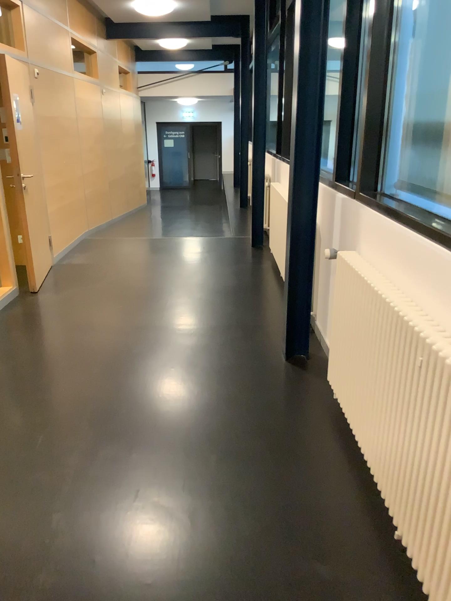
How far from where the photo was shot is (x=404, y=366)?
166 centimetres

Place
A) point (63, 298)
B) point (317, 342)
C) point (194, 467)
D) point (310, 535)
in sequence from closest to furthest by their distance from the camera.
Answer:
point (310, 535)
point (194, 467)
point (317, 342)
point (63, 298)

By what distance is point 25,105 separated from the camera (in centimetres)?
451

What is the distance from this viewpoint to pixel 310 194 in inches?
116

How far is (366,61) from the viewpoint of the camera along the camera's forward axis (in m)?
2.62

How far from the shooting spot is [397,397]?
173 cm

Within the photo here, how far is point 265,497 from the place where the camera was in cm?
203

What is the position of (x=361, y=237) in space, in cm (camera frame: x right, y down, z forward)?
(69, -29, 250)

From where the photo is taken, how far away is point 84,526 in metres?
1.89

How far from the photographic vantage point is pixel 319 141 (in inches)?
122

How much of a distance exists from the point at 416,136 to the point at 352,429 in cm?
143

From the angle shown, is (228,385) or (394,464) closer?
(394,464)

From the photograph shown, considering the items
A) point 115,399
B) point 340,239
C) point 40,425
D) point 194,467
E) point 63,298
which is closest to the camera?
point 194,467

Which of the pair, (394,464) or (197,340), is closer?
(394,464)

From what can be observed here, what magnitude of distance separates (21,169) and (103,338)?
182cm

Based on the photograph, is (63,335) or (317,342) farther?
(63,335)

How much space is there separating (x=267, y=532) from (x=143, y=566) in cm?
46

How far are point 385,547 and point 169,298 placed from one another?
2.92 metres

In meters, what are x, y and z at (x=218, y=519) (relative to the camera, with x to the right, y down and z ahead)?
(-0.02, 0.87, 1.92)

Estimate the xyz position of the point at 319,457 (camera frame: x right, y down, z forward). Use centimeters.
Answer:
(43, 75, 226)

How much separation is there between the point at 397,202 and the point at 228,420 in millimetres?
1356

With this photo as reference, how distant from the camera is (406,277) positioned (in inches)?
76.3

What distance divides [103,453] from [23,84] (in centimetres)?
359
